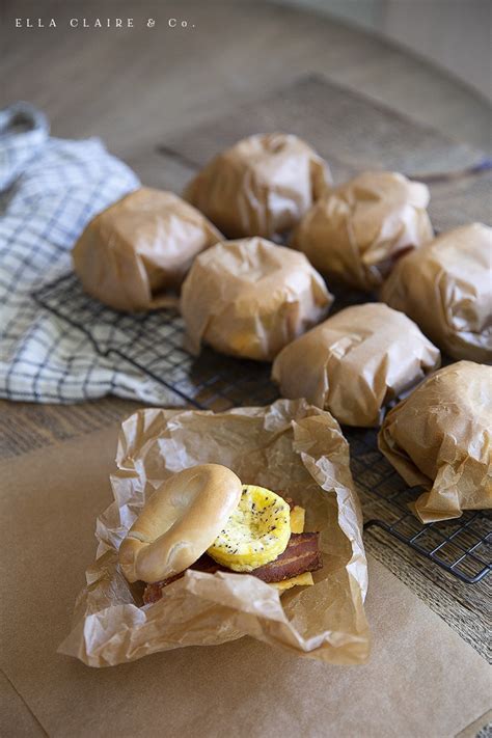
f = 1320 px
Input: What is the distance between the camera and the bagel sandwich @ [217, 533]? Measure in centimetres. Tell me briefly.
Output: The depth of the bagel sandwich @ [217, 533] is 93.6 centimetres.
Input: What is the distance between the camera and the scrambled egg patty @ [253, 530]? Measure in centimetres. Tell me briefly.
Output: The depth of the scrambled egg patty @ [253, 530] is 97.3 centimetres.
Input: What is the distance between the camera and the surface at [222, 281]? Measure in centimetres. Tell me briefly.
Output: The depth of the surface at [222, 281] is 118.1 centimetres.
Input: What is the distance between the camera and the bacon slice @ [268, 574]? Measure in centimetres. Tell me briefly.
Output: The depth of the bacon slice @ [268, 574] is 95.4 centimetres.
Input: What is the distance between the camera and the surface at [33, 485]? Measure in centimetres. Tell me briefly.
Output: The depth of the surface at [33, 485] is 110.6 centimetres.
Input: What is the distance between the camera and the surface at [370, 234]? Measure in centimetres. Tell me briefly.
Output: The depth of the surface at [370, 234] is 123.4 centimetres.
